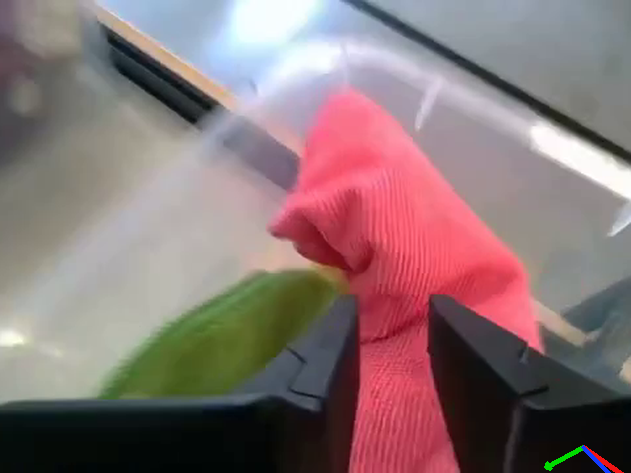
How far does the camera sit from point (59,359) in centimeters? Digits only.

25.8

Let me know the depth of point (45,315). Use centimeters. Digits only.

27.0

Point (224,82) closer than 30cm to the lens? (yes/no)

No

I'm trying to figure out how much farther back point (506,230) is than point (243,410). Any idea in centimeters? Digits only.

28.5

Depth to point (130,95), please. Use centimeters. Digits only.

35.7

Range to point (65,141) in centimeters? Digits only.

33.2

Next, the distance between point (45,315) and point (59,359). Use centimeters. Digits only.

3.0

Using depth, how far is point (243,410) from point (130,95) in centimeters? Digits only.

37.4

